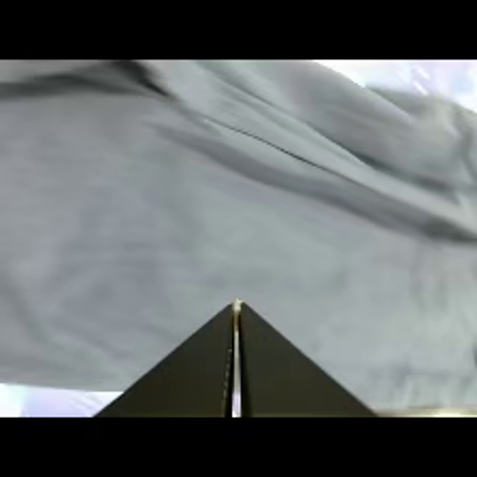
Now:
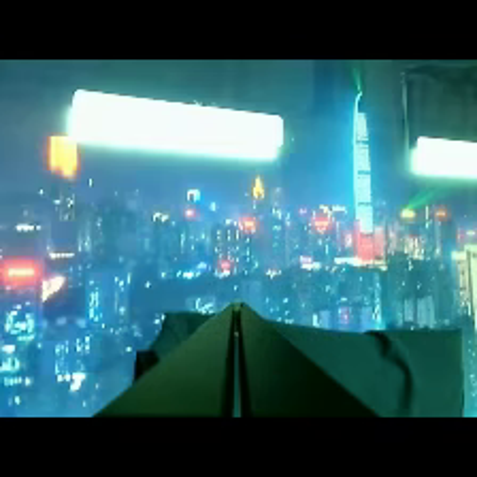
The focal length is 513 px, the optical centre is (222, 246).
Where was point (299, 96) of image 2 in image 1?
out of view
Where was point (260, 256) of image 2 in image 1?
out of view
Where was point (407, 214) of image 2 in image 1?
out of view
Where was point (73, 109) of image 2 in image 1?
out of view
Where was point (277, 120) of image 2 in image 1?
out of view
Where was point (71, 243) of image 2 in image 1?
out of view
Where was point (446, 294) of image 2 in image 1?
out of view
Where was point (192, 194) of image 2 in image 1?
out of view
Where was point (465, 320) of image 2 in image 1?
out of view
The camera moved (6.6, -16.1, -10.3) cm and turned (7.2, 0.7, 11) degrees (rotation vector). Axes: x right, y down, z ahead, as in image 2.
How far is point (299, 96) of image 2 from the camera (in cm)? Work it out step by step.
In image 1: out of view, so can't triangulate
Depth ≈ 52.1 cm
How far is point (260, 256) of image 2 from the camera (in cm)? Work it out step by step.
In image 1: out of view, so can't triangulate
Depth ≈ 49.3 cm
